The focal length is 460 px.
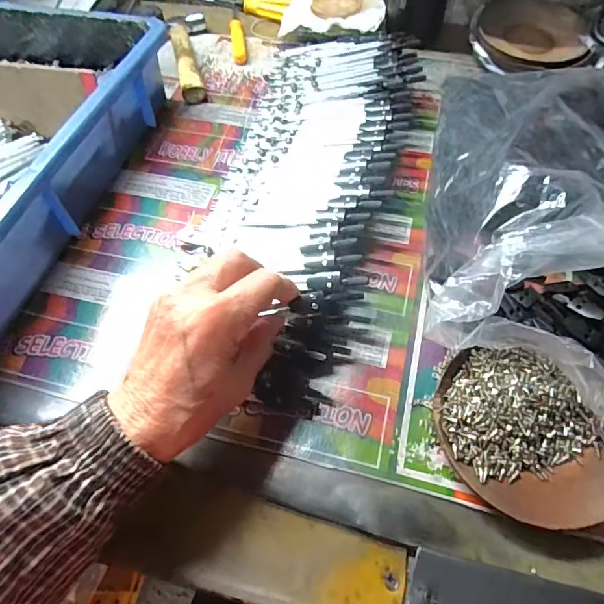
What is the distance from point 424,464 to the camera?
0.920ft

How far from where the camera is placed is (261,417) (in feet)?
0.984

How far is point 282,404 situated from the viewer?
299mm

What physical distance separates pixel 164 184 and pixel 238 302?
0.779 feet

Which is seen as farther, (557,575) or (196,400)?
(557,575)

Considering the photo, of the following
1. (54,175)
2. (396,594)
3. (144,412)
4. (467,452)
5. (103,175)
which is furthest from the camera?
(103,175)

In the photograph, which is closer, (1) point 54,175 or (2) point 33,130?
(1) point 54,175

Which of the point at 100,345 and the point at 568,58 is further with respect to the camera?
the point at 568,58

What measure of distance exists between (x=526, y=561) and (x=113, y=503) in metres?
0.221

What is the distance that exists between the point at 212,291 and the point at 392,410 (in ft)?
0.476

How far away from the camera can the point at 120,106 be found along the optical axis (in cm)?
40.1

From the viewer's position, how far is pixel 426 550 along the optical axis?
247 millimetres

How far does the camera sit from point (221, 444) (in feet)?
0.963

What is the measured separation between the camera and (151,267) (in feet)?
1.215

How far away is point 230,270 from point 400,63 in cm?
30.9

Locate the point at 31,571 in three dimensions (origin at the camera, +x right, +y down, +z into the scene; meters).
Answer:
(-0.116, 0.116, 0.197)

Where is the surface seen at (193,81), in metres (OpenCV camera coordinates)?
(-0.112, -0.228, 0.472)

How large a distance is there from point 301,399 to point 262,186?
0.184 metres

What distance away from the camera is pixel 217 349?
226 millimetres

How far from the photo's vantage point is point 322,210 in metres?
0.343

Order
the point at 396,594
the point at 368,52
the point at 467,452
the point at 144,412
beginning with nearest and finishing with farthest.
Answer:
1. the point at 144,412
2. the point at 396,594
3. the point at 467,452
4. the point at 368,52

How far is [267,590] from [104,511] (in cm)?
9.9

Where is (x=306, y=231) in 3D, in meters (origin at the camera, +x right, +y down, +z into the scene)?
(0.004, -0.052, 0.334)
